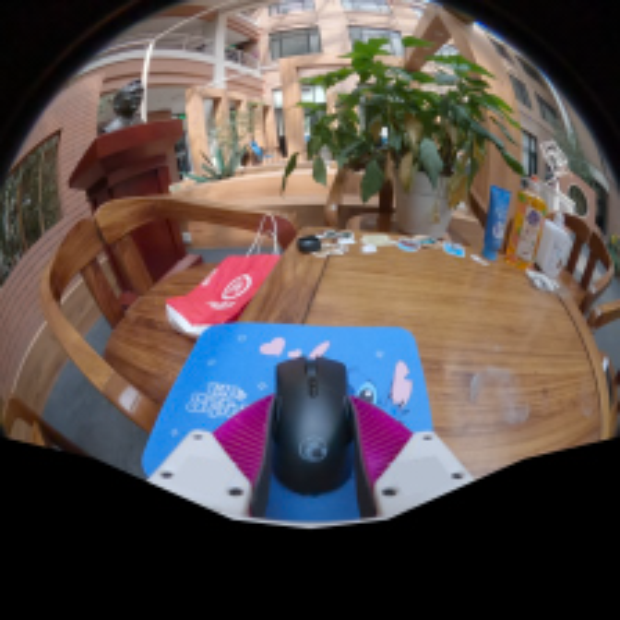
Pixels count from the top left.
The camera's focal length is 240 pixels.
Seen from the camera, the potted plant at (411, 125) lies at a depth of 56.8 cm.
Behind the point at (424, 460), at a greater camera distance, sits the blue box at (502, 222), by 27.1 cm.
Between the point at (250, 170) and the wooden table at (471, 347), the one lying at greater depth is the point at (250, 170).
